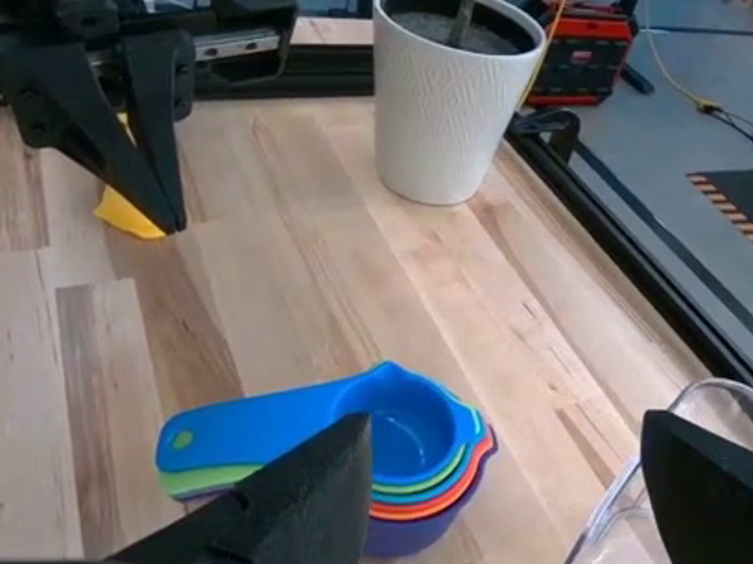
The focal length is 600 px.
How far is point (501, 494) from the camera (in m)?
0.34
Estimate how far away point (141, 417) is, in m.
0.32
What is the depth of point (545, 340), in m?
0.43
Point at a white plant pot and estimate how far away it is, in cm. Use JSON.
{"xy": [449, 91], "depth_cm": 42.6}
